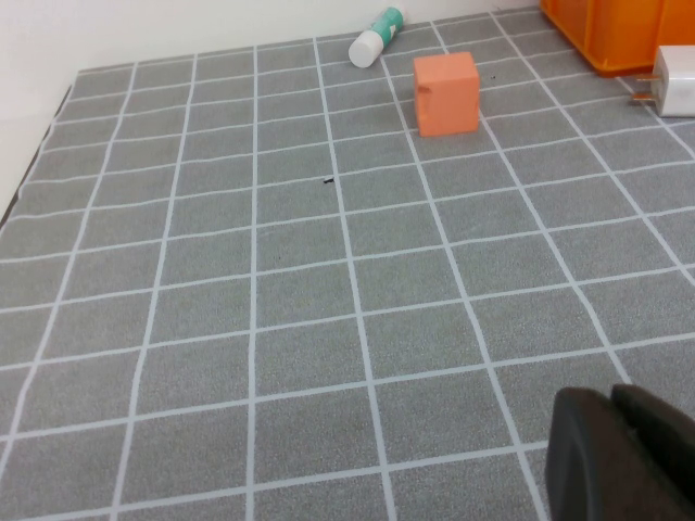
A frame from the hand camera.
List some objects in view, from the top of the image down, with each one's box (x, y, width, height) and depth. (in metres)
1. orange plastic bin: [541, 0, 154, 76], 0.444 m
2. white and teal bottle: [349, 7, 56, 61], 0.545 m
3. orange block: [414, 52, 66, 85], 0.415 m

